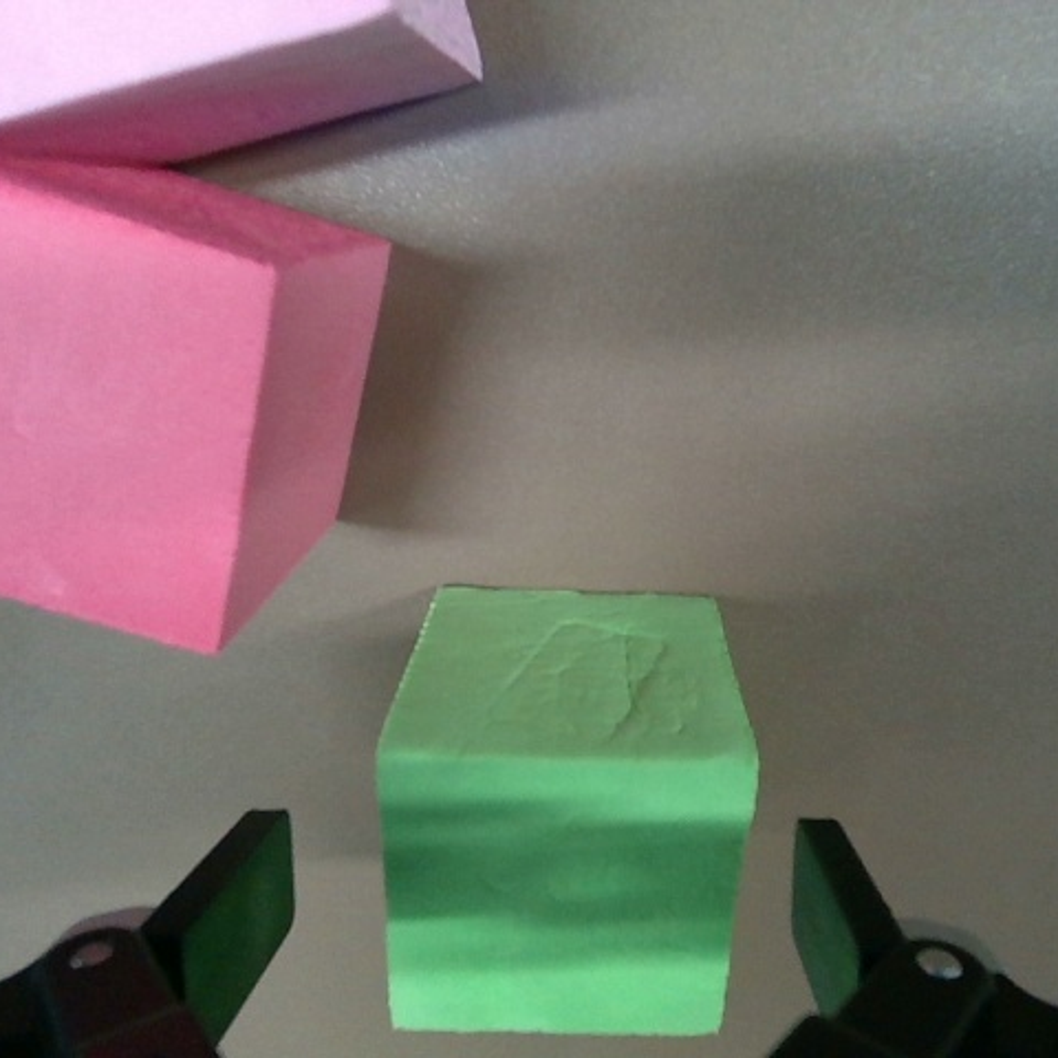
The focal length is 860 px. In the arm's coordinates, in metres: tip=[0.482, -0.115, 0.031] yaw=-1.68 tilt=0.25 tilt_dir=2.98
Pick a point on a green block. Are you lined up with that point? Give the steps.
Green block: pixel (565, 816)
Where the gripper would land: (544, 861)
Offset right in the image ≈ 0.006 m
Offset up in the image ≈ 0.028 m
Image right, in the arm's axes = (cos(yaw), sin(yaw)) = (cos(-1.68), sin(-1.68)) = (-0.109, -0.994)
Image up, in the arm's axes = (-sin(yaw), cos(yaw)) = (0.994, -0.109)
Move = offset right × image right + offset up × image up = 0.006 × (-0.109, -0.994) + 0.028 × (0.994, -0.109) = (0.027, -0.009) m
New position = tip + move = (0.482, -0.115) + (0.027, -0.009) = (0.509, -0.124) m
Length of the move = √(0.027² + (-0.009)²) = 0.028 m
Lined up (within 0.02 m)? 0.028 ≥ 0.02, so no
